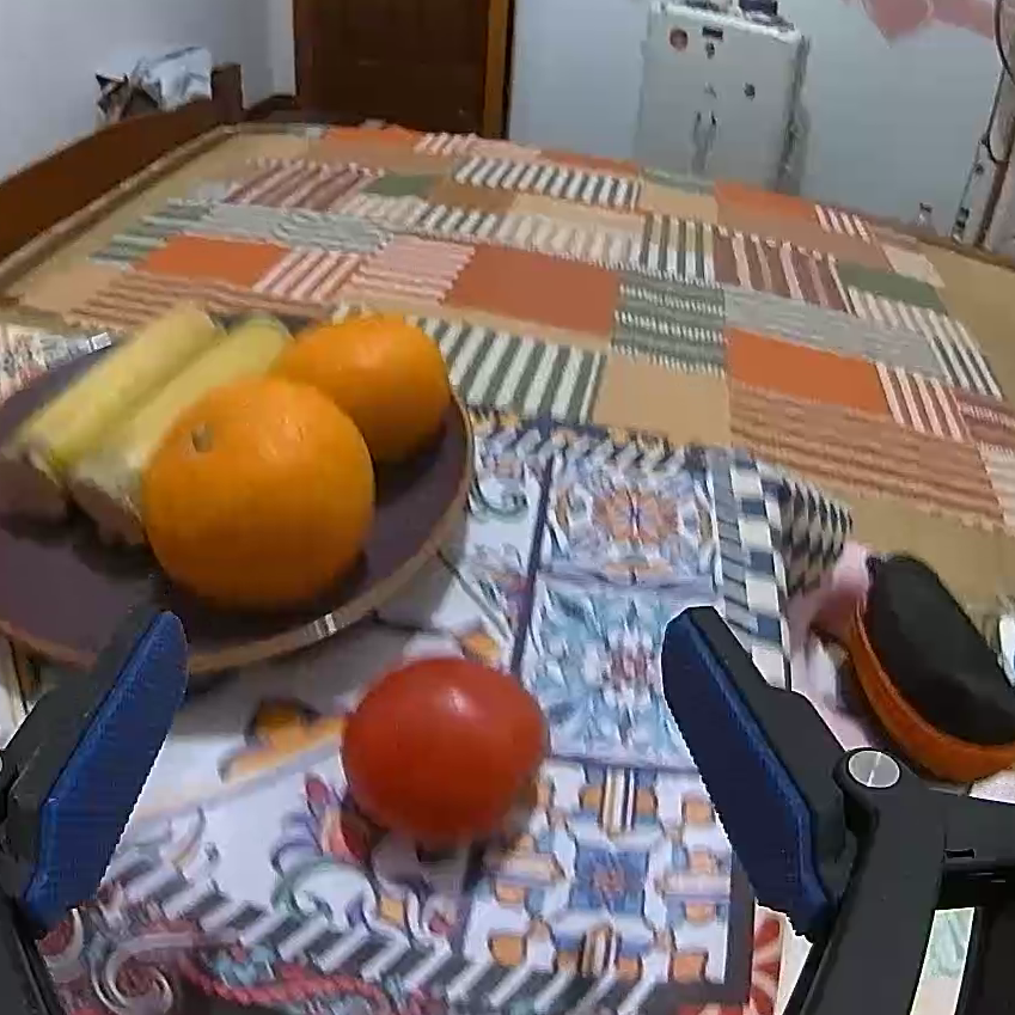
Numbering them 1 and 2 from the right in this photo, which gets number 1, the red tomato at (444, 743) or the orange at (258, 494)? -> The red tomato
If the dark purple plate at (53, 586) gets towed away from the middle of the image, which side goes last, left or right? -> Right
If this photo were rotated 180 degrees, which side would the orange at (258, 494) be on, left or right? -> Right
